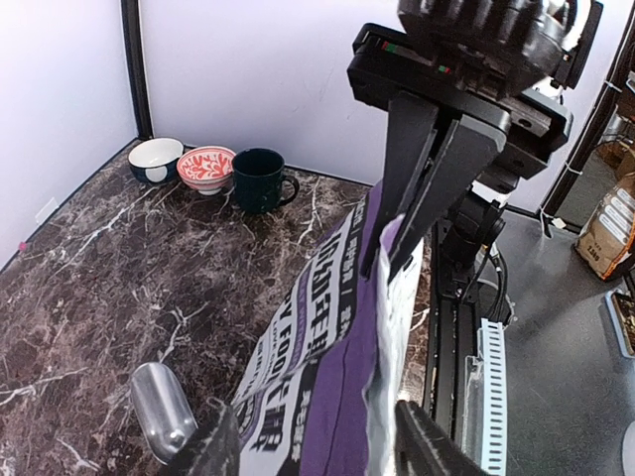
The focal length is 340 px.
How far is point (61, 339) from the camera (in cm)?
37.7
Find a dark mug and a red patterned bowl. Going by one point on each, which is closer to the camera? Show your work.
Dark mug: at (259, 178), depth ≈ 52.9 cm
Red patterned bowl: at (203, 164), depth ≈ 63.6 cm
Depths: 52.9 < 63.6
Closer to the camera: dark mug
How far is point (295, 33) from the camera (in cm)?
57.5
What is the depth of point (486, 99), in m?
0.112
